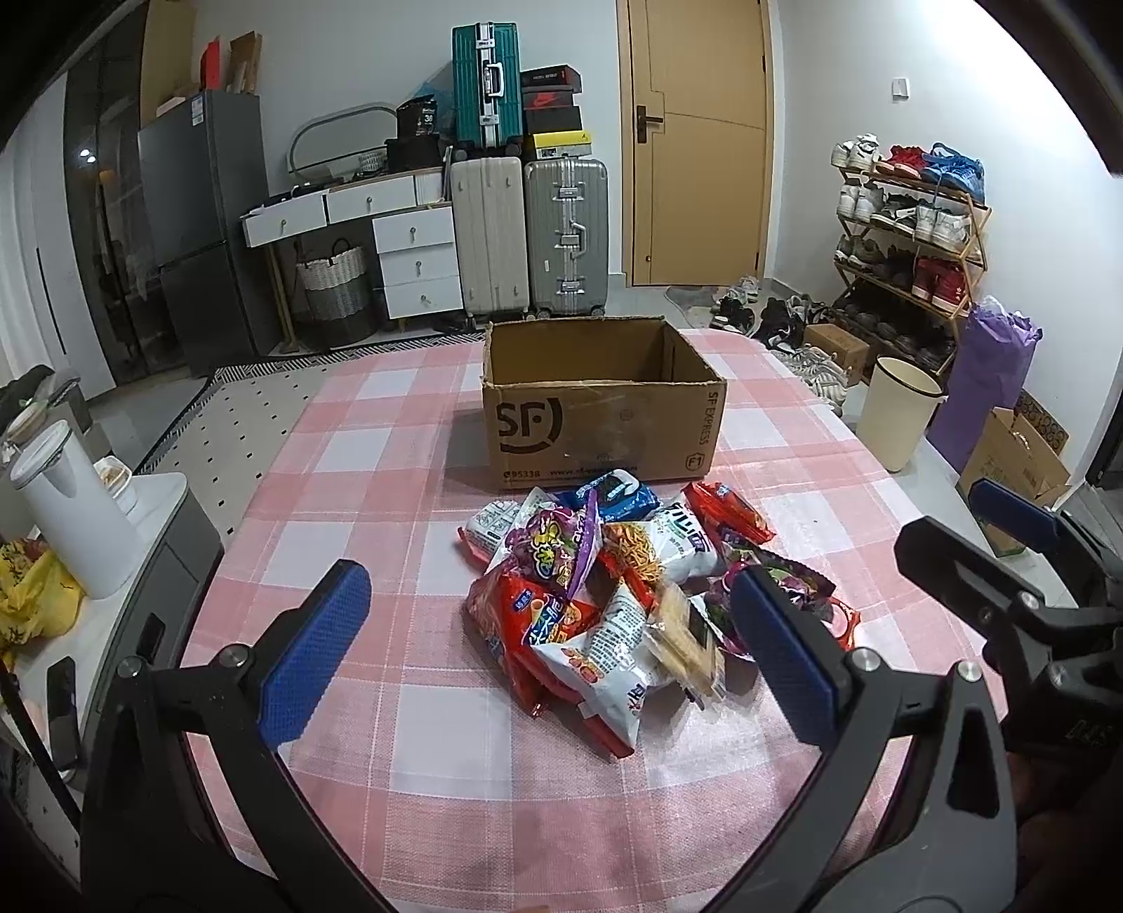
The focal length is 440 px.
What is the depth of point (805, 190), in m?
2.13
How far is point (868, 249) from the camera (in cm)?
154.0
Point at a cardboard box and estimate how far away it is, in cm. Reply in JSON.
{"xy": [582, 397], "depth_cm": 40.5}
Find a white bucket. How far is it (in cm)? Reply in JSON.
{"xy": [902, 397], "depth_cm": 107.2}
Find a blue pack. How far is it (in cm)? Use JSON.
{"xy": [622, 496], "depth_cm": 42.2}
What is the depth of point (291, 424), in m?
1.58
